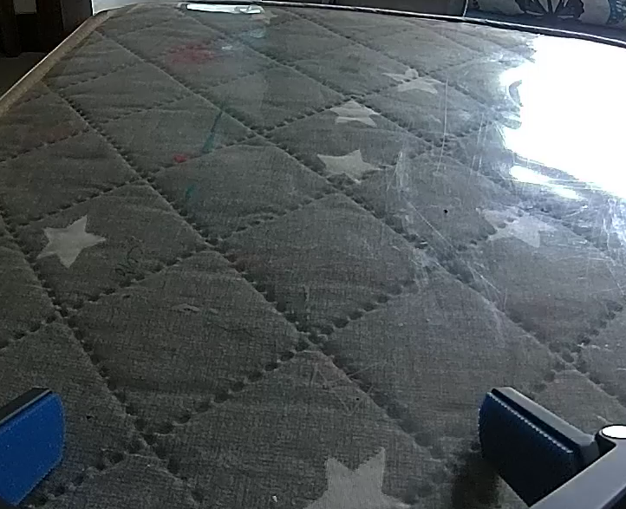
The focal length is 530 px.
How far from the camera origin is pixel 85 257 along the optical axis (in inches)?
6.41

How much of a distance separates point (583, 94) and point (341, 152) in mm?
149

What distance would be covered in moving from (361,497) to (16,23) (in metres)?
1.453

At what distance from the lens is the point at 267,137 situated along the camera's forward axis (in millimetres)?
215

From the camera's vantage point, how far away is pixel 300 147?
0.690 feet

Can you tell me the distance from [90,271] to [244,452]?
7.5cm

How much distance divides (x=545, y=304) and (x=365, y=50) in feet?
0.586

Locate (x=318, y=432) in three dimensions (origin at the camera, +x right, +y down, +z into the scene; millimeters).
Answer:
(2, 42, 127)

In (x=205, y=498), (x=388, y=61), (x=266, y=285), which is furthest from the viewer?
(x=388, y=61)

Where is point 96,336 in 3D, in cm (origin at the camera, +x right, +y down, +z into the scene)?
(-5.8, 2.3, 14.2)

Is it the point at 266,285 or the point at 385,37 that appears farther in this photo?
the point at 385,37

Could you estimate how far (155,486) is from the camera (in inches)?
4.48

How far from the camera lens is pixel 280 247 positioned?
17.1 cm

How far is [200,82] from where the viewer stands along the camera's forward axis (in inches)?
9.69

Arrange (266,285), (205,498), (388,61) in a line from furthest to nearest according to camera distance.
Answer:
1. (388,61)
2. (266,285)
3. (205,498)

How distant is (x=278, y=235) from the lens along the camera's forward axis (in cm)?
17.5

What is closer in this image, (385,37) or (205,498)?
(205,498)

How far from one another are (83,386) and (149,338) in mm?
22

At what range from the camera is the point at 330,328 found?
0.492ft

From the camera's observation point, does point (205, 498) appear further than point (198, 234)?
No

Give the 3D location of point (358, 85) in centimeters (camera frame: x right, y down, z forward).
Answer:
(2.2, -7.8, 25.2)

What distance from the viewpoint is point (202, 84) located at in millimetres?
246

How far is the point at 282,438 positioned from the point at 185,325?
42mm
